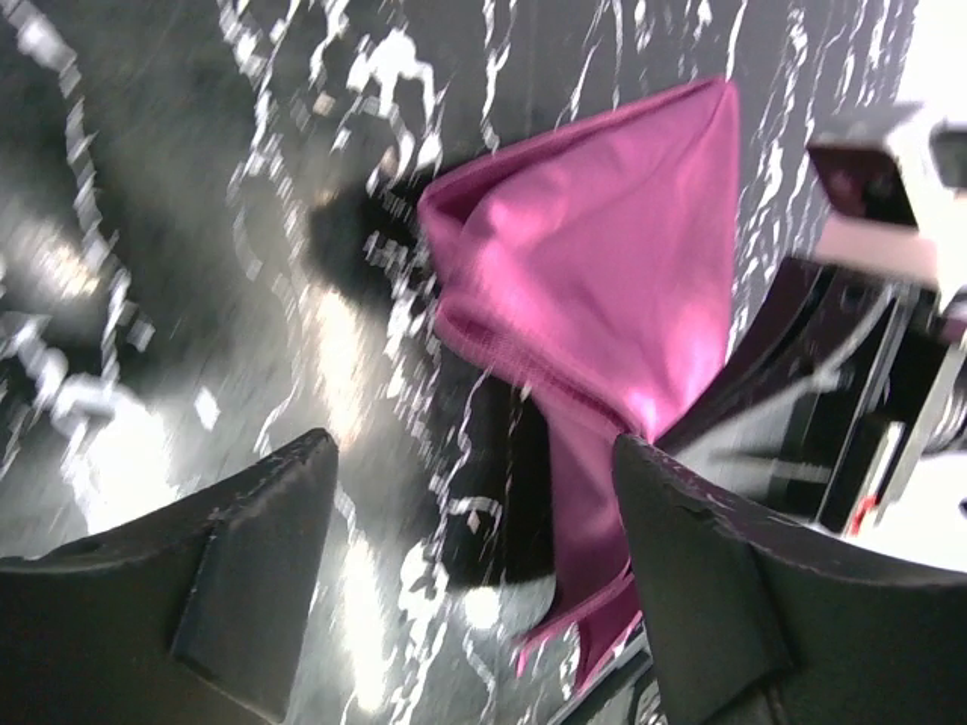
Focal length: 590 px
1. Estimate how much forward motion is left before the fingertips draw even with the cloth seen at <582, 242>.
12.7 centimeters
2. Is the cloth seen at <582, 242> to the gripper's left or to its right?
right
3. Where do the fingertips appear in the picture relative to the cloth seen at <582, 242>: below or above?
below
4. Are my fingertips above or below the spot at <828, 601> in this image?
above
